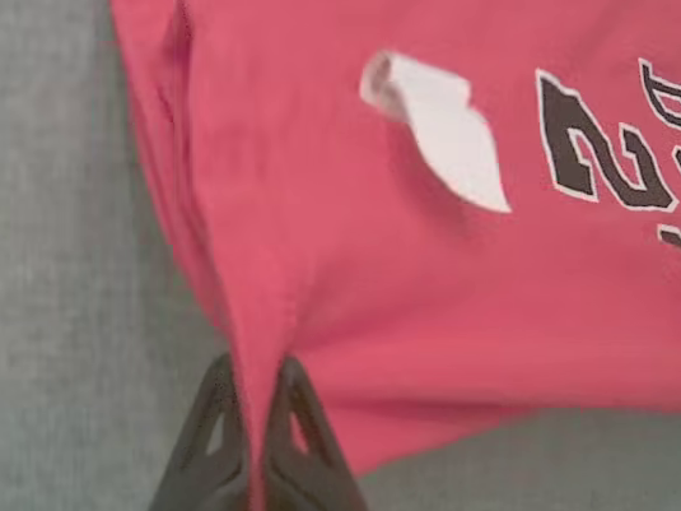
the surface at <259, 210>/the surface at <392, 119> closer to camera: the surface at <259, 210>
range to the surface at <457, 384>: 15.6 cm
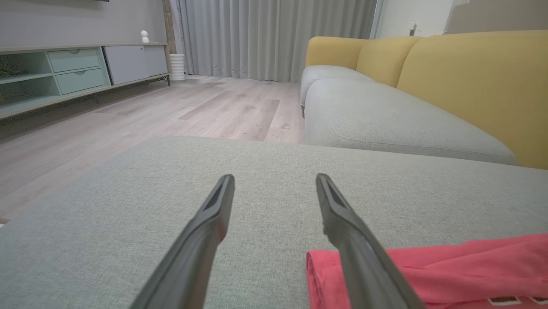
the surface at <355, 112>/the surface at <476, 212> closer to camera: the surface at <476, 212>
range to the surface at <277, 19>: 316.0 cm
